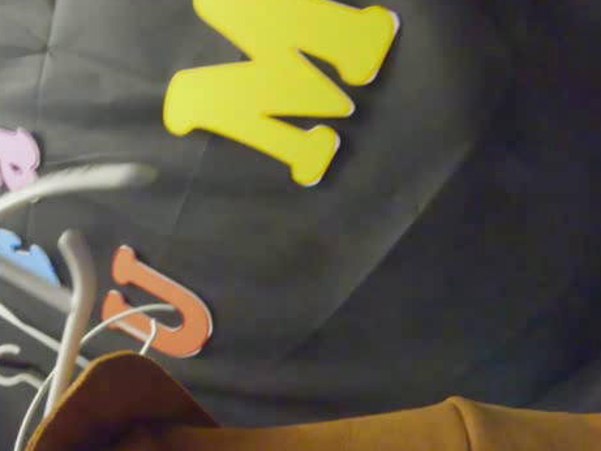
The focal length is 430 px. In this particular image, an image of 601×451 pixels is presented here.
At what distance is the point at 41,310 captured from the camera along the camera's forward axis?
1.055 metres

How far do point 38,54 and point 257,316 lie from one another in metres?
0.740

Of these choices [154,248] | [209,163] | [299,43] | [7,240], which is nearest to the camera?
[299,43]

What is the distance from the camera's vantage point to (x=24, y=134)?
757 millimetres

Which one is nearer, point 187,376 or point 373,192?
point 373,192

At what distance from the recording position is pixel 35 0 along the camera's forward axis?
58.6 cm

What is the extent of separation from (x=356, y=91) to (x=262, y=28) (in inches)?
6.36

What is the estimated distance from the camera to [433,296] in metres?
0.698

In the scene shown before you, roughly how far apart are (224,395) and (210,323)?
27.0 cm

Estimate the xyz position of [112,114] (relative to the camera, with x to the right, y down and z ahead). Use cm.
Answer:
(-31.4, -23.9, 67.6)

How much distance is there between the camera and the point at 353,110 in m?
0.582

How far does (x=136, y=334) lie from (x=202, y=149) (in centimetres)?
58.2

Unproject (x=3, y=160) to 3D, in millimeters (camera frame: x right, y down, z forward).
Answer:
(-684, -209, 812)

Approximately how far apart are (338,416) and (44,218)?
2.898 feet

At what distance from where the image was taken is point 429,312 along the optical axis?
71.3cm

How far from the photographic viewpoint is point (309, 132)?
612 mm

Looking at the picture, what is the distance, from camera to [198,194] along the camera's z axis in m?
0.714

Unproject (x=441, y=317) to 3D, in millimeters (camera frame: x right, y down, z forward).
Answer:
(264, 167, 712)

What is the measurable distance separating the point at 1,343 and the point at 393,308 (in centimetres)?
112.4

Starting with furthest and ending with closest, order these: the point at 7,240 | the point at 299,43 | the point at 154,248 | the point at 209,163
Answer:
1. the point at 7,240
2. the point at 154,248
3. the point at 209,163
4. the point at 299,43

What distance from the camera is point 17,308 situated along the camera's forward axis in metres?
1.091

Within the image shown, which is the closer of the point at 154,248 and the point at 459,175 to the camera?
the point at 459,175

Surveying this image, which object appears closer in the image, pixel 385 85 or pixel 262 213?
pixel 385 85
